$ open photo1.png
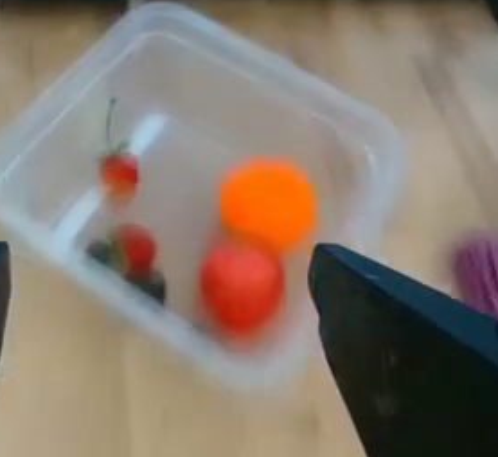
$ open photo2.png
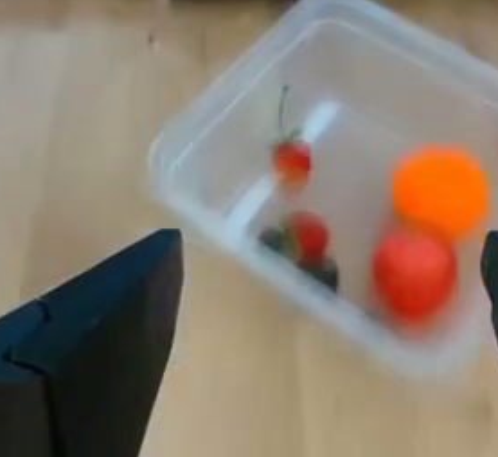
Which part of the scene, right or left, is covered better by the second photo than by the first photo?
Left.
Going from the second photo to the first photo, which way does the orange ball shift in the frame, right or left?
Left.
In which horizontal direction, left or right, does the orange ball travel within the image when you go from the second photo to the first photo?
Left.
